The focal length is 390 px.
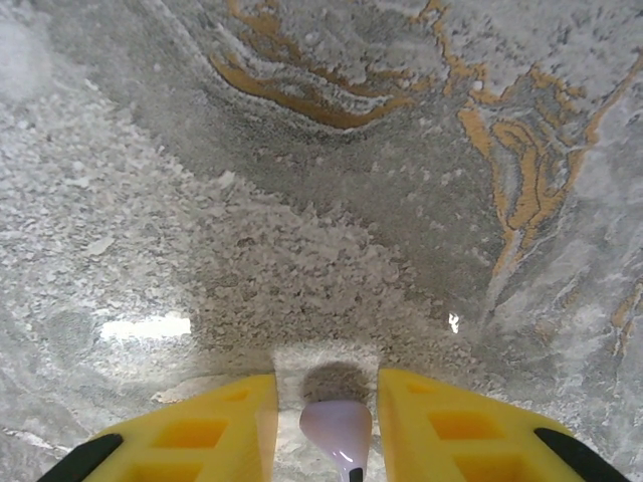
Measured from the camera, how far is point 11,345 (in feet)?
0.284

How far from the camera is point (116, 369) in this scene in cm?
9.0

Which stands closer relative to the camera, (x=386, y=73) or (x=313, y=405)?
(x=386, y=73)

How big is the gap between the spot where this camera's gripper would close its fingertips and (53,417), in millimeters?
67

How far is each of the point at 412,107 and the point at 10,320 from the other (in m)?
0.094

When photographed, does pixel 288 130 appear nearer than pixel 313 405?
Yes

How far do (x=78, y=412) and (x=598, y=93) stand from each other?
0.131m

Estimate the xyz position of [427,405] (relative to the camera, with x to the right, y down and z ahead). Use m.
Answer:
(0.019, 0.030, 0.072)

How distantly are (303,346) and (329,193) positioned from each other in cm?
3.6

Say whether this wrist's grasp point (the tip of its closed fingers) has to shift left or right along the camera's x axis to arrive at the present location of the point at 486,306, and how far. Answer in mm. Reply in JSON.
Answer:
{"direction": "right", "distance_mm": 35}

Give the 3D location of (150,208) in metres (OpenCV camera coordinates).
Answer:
(-0.033, -0.006, 0.076)

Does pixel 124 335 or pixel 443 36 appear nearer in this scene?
pixel 443 36

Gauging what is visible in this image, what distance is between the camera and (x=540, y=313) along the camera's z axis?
8.7 cm

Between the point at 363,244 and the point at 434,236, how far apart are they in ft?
0.048

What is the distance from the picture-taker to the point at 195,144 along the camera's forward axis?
0.235 ft

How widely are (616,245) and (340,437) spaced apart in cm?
7.2

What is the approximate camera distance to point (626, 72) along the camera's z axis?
0.069 metres

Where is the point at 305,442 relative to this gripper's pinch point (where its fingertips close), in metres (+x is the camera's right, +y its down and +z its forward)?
(-0.005, 0.016, 0.006)

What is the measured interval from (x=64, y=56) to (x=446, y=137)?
68 millimetres

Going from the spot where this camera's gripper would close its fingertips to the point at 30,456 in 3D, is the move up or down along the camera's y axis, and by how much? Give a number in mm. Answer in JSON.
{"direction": "down", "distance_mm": 19}

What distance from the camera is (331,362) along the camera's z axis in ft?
0.297

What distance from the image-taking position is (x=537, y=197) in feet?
0.252

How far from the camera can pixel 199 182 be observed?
0.074m

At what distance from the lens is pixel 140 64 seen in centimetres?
6.6

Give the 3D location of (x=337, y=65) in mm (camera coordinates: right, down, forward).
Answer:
(2, -30, 67)
